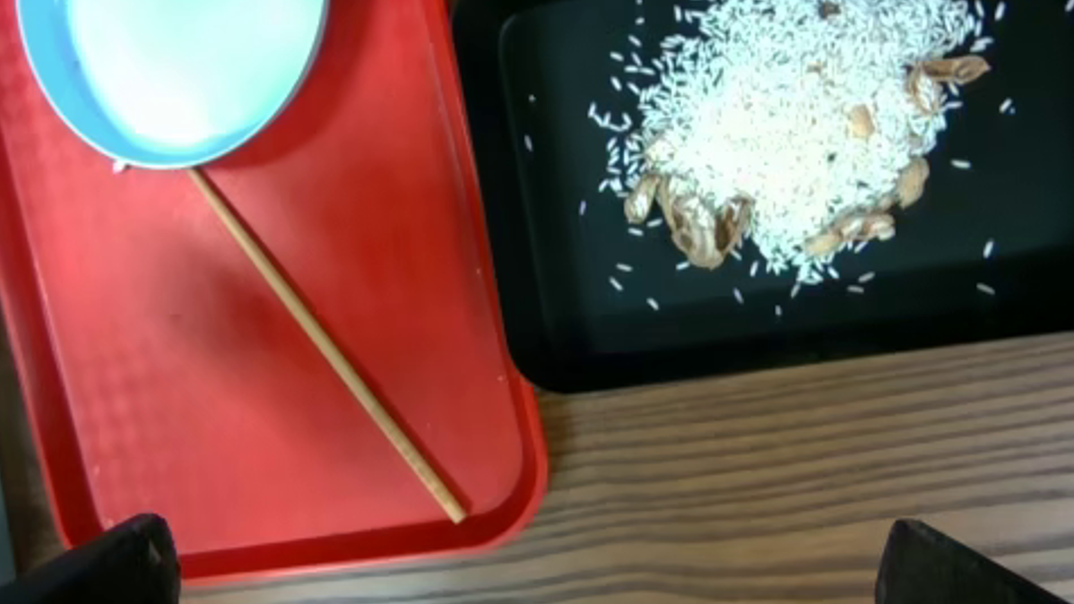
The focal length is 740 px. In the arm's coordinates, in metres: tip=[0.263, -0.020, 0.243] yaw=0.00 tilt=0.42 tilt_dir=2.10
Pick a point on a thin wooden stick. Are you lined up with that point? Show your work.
Thin wooden stick: at (254, 252)
Where the gripper would land: (648, 323)
Error right in the picture: about -0.207 m
Error up in the picture: about 0.031 m
Picture right, in the arm's axes = (cos(yaw), sin(yaw)) = (cos(0.00), sin(0.00)) = (1.000, 0.000)
Picture up, in the arm's axes = (-sin(yaw), cos(yaw)) = (0.000, 1.000)
Move = error right * picture right + error up * picture up = -0.207 * (1.000, 0.000) + 0.031 * (0.000, 1.000) = (-0.207, 0.031) m
Goal = tip + move = (0.263, -0.020) + (-0.207, 0.031) = (0.056, 0.011) m
Distance to move = sqrt((-0.207)^2 + 0.031^2) = 0.209 m
Lined up (within 0.02 m)? 0.209 >= 0.02, so no
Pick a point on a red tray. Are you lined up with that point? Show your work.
Red tray: at (200, 424)
Where the gripper would land: (648, 323)
Error right in the picture: about -0.247 m
Error up in the picture: about -0.066 m
Picture right, in the arm's axes = (cos(yaw), sin(yaw)) = (cos(0.00), sin(0.00)) = (1.000, 0.000)
Picture up, in the arm's axes = (-sin(yaw), cos(yaw)) = (0.000, 1.000)
Move = error right * picture right + error up * picture up = -0.247 * (1.000, 0.000) + (-0.066) * (0.000, 1.000) = (-0.247, -0.066) m
Goal = tip + move = (0.263, -0.020) + (-0.247, -0.066) = (0.016, -0.086) m
Distance to move = sqrt((-0.247)^2 + (-0.066)^2) = 0.256 m
Lined up (within 0.02 m)? 0.256 >= 0.02, so no
